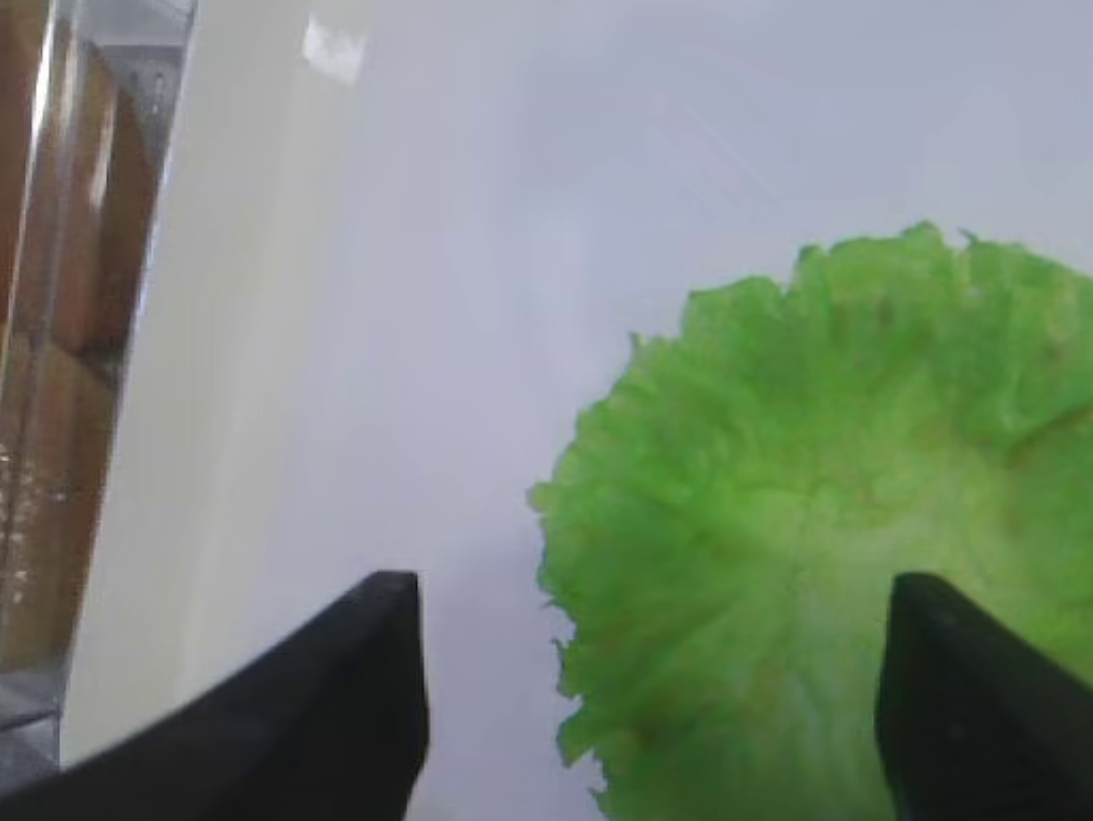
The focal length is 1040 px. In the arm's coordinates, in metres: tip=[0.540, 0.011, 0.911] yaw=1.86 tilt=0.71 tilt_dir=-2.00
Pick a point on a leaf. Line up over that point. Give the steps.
Leaf: pixel (885, 470)
Going straight down, the gripper lands at: (823, 613)
Gap right in the picture ≈ 0.011 m
Gap up in the picture ≈ 0.022 m
Picture right, in the arm's axes = (cos(yaw), sin(yaw)) = (cos(1.86), sin(1.86)) = (-0.285, 0.958)
Picture up, in the arm's axes = (-sin(yaw), cos(yaw)) = (-0.958, -0.285)
Move = gap right × picture right + gap up × picture up = 0.011 × (-0.285, 0.958) + 0.022 × (-0.958, -0.285) = (-0.024, 0.004) m
Target = tip + move = (0.540, 0.011) + (-0.024, 0.004) = (0.516, 0.015) m
Distance to move = √((-0.024)² + 0.004²) = 0.024 m
Lined up to begin with (within 0.02 m)? 0.024 ≥ 0.02, so no
